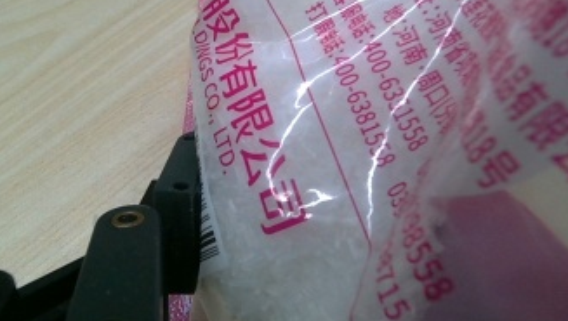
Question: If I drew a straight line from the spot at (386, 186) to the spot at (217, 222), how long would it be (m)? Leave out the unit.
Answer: 0.027

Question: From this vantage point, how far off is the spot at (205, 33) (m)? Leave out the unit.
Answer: 0.071

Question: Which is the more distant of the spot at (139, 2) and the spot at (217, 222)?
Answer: spot at (139, 2)

